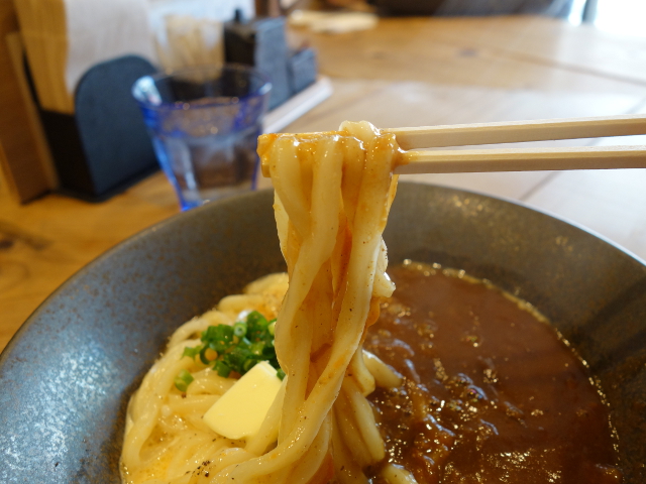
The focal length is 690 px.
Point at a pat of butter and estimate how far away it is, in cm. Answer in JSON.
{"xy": [244, 403], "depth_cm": 25.4}
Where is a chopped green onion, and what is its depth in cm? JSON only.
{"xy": [237, 345], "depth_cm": 27.8}
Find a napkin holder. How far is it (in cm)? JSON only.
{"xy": [101, 132], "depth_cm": 37.4}
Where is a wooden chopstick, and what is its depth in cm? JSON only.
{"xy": [517, 153], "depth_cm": 21.3}
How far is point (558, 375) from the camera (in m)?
0.271
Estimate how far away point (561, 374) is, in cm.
27.1
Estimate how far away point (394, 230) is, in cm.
32.7
